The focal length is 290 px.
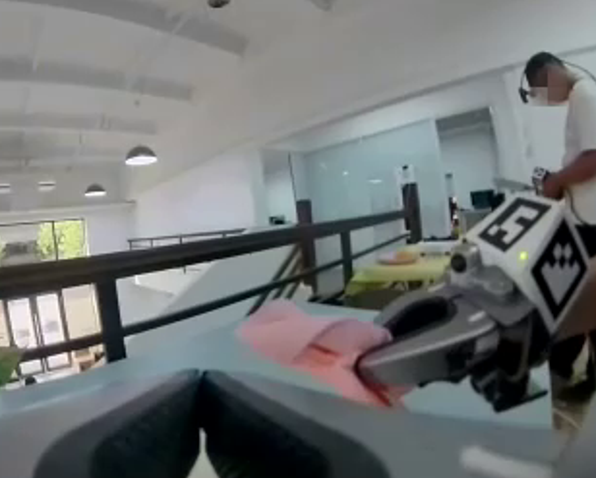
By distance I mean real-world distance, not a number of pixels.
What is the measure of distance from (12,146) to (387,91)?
20.862 ft

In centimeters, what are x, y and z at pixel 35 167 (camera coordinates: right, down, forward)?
(-502.8, -144.2, 409.1)

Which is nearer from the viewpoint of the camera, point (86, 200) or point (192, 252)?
point (192, 252)

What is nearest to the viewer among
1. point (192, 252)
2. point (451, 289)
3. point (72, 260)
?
point (451, 289)

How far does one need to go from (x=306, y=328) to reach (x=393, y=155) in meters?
5.210

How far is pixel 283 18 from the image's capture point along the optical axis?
11.458 feet

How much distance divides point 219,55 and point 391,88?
263.0 cm

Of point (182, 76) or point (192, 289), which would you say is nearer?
point (192, 289)

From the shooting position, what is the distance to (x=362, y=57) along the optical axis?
3.325 meters

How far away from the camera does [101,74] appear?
11.377ft

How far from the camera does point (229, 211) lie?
16.121ft

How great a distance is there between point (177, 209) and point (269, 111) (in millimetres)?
2600

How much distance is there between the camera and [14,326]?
386.9cm

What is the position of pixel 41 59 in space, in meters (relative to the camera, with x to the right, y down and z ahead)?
(-3.383, -2.618, 2.601)

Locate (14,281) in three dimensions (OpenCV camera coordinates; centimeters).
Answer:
(-64.7, 11.4, 46.9)

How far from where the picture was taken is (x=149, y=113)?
487.8 cm

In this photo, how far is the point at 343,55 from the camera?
3439mm

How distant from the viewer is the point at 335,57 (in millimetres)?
3489

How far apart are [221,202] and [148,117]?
7.997 feet

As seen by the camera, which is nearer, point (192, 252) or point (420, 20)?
point (192, 252)

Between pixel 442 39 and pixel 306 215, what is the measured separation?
2712 mm

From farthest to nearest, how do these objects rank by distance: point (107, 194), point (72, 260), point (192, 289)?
point (107, 194), point (192, 289), point (72, 260)

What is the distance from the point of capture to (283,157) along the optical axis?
5.714 metres
